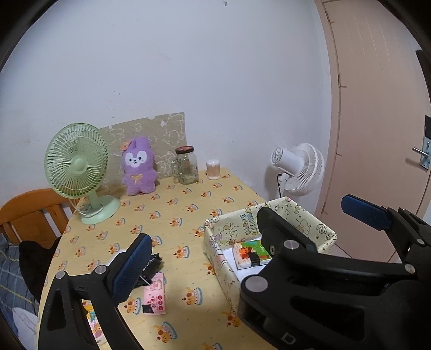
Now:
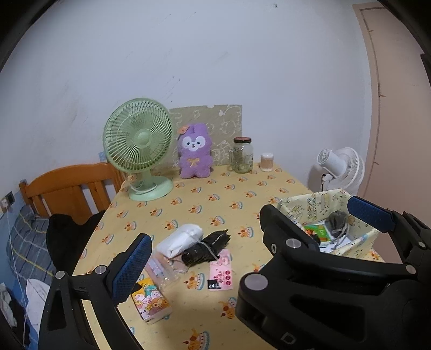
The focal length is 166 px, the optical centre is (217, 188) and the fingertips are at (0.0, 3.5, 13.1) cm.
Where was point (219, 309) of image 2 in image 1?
[154, 333]
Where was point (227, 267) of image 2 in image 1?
[160, 292]
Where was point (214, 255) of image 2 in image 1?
[146, 281]
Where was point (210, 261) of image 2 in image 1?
[144, 285]
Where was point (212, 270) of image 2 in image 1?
[146, 295]
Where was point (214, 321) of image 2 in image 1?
[151, 344]
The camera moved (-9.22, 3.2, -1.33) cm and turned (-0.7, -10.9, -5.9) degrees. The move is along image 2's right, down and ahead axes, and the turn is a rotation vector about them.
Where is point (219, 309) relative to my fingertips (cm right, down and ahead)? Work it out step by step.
Match in image 1: (154, 333)
Lens distortion: too large to triangulate
Depth ≈ 21.0 cm
Right of the camera ≈ 0.3 cm
Down from the camera ≈ 19.0 cm
Offset = (right, down, depth) - fingertips = (0.3, 19.0, 21.0) - (0.0, 3.5, 13.1) = (0.3, 15.5, 7.9) cm
Is that point where the fingertips would close? no
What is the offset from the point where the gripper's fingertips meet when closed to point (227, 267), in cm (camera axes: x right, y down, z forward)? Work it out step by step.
Match in image 1: (160, 292)
Lens distortion: too large to triangulate
Depth ≈ 27.6 cm
Right of the camera ≈ 1.9 cm
Down from the camera ≈ 14.3 cm
Offset = (right, down, depth) - fingertips = (1.9, 14.3, 27.6) - (0.0, 3.5, 13.1) = (1.9, 10.8, 14.5) cm
Is that point where the fingertips would close? no
